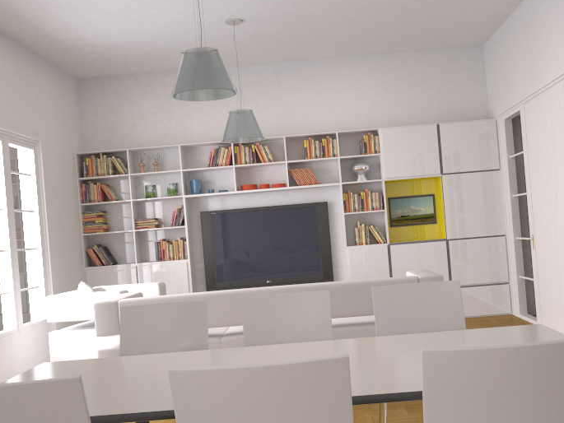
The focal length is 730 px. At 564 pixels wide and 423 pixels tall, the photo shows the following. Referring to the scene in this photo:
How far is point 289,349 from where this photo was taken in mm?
3322

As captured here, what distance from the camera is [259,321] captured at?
3897 mm

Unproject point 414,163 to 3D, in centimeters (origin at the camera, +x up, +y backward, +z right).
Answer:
(61, -918, 167)

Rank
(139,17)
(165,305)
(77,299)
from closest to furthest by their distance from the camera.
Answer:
(165,305)
(77,299)
(139,17)

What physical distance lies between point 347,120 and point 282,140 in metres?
0.91

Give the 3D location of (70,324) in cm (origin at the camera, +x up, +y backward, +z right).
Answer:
(-134, -870, -250)

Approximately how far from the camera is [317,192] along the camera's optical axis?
31.3 ft

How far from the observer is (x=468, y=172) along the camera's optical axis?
916cm

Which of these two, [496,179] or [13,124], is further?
[496,179]

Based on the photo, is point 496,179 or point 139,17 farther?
point 496,179

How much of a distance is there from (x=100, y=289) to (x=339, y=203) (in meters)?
3.32

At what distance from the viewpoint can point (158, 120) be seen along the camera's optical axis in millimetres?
9753

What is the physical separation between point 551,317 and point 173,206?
4.88m

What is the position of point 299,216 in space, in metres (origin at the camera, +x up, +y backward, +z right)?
(-0.06, -9.46, 0.23)

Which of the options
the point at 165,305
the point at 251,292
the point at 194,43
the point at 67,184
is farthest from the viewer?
the point at 67,184

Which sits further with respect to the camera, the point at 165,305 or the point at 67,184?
the point at 67,184

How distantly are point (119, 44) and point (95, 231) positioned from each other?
2.49 metres

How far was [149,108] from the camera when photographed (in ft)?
32.0

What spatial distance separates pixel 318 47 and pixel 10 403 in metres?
7.65

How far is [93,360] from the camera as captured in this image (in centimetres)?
348

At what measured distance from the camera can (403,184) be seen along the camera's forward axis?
9480 millimetres

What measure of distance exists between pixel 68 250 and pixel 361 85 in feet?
14.0

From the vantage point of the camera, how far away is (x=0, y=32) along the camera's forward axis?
747cm
